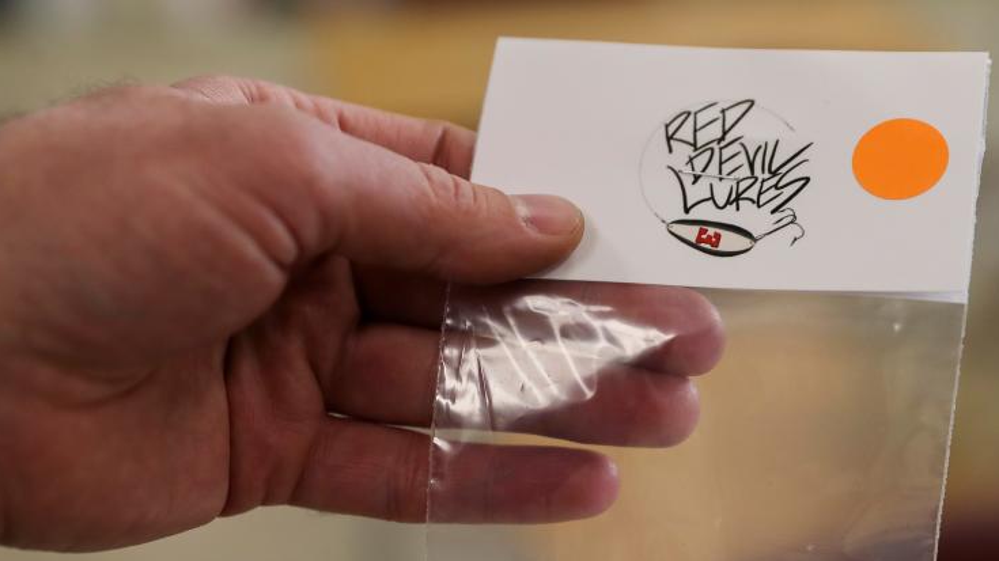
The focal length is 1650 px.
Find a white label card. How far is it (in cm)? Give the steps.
Pixel: (746, 160)
Endpoints: (481, 136), (975, 185)
Size in the image = √((975 - 481)² + (185 - 136)²) = 496 px
Physical size ≈ 10.1 cm
Depth = focal length × physical size / size in the image = 1650 × 10.1 / 496 = 33.6 cm
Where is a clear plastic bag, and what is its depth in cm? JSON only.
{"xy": [691, 531], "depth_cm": 34.0}
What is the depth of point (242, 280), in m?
0.320
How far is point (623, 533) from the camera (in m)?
0.342
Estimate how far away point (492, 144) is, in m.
0.347
